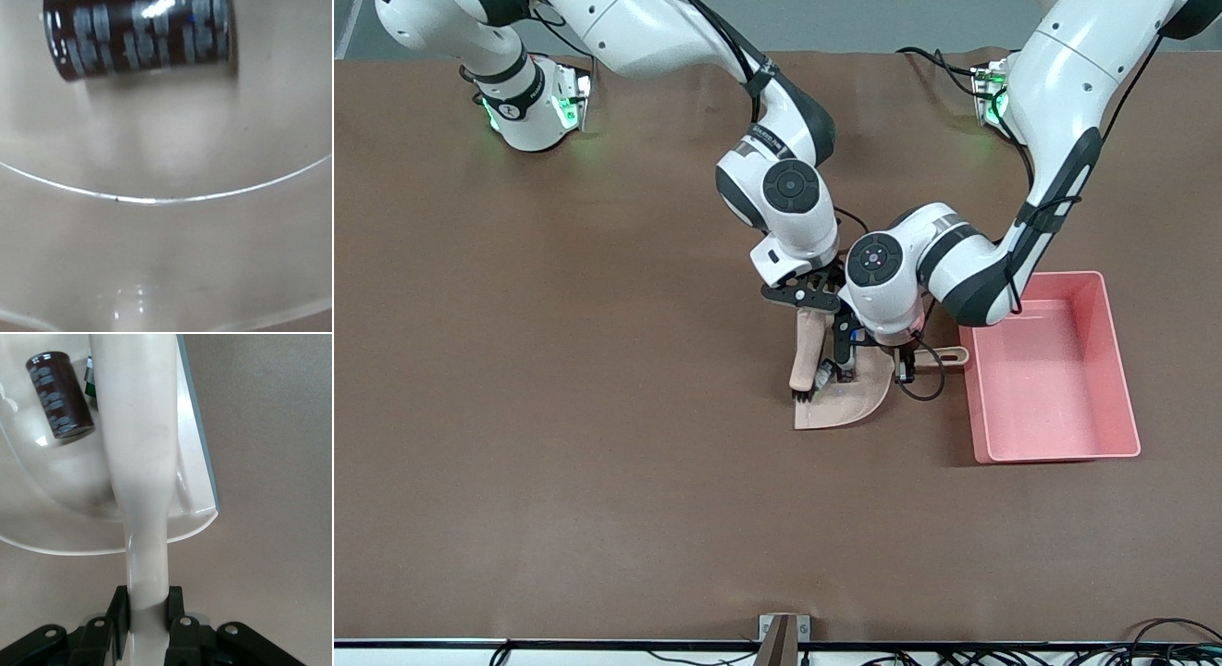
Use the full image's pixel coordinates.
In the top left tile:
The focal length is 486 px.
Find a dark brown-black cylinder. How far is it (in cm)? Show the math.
Pixel: (141, 19)
Endpoints: (45, 32), (232, 10)
Size in pixels = √((232 - 45)² + (32 - 10)²) = 188 px
Actual size ≈ 5.4 cm
Distance from the camera = focal length × actual size / size in pixels = 486 × 5.4 / 188 = 14.0 cm
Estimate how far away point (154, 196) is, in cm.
17.5
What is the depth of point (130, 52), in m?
0.142
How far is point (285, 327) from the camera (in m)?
0.207
